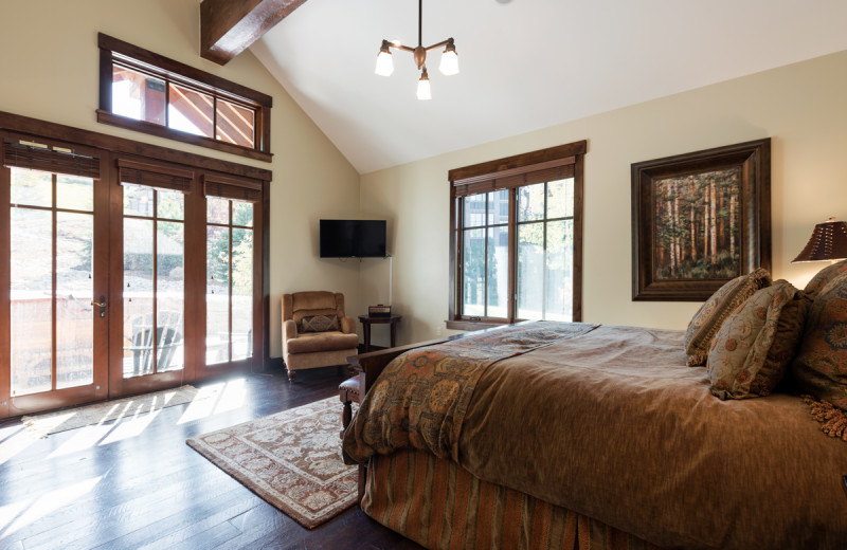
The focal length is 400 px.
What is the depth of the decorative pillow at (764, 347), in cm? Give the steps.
Opposite edges: (787, 281), (722, 399)
True size ≈ 39.1 cm
Size in pixels = √((787 − 722)² + (399 − 281)²) = 135 px
Distance = focal length × true size ÷ size in pixels = 400 × 39.1 ÷ 135 = 115.9 cm
